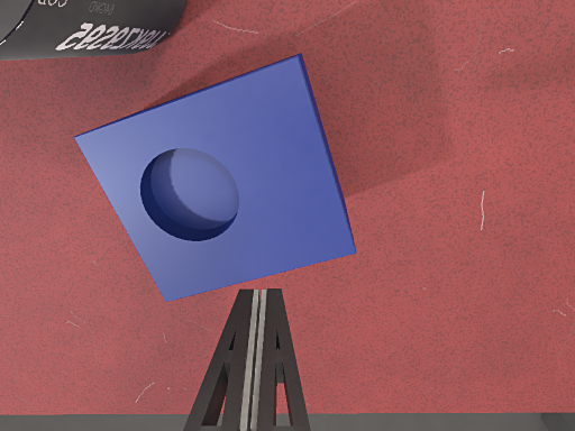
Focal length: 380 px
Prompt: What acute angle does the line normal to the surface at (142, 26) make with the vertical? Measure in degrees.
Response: 90°

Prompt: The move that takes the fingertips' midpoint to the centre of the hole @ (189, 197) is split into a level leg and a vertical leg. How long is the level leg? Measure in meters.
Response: 0.036 m

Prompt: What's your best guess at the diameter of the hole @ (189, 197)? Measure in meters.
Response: 0.040 m

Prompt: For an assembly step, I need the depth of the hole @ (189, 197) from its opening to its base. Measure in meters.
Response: 0.011 m

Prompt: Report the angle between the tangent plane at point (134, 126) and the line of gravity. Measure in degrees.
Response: 90°

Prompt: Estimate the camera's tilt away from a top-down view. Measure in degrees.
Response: 24°

